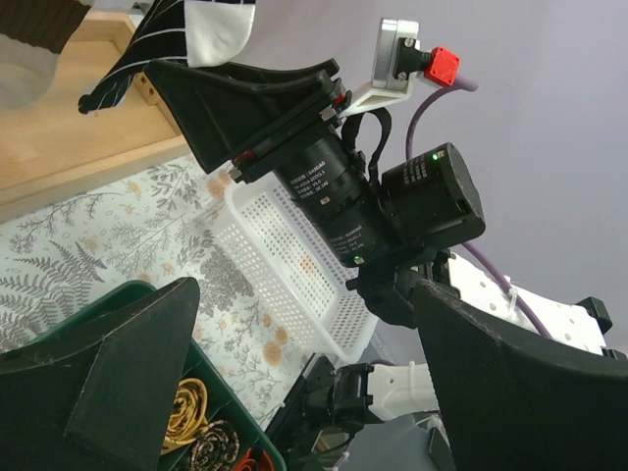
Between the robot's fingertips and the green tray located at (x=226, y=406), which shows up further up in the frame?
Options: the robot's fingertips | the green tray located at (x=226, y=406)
the robot's fingertips

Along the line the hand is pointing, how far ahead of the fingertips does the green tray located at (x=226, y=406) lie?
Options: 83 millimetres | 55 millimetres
55 millimetres

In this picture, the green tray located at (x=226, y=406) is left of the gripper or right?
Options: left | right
left

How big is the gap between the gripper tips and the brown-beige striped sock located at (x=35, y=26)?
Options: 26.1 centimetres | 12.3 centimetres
26.1 centimetres

